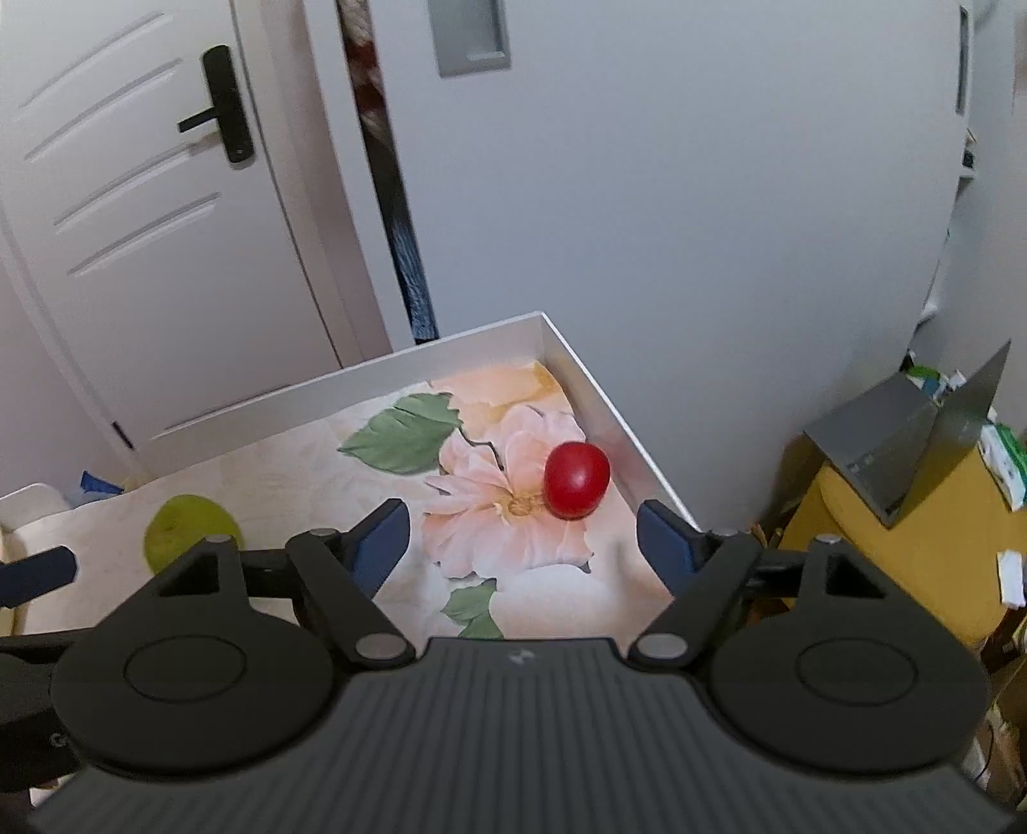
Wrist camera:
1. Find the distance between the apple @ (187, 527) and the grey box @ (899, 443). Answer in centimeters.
approximately 84.5 centimeters
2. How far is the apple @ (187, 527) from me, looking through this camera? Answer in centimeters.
approximately 17.2 centimeters
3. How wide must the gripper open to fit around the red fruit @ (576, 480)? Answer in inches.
approximately 1.2 inches
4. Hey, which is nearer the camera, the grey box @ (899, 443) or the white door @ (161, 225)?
the grey box
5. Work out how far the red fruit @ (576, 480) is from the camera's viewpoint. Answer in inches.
approximately 8.1 inches
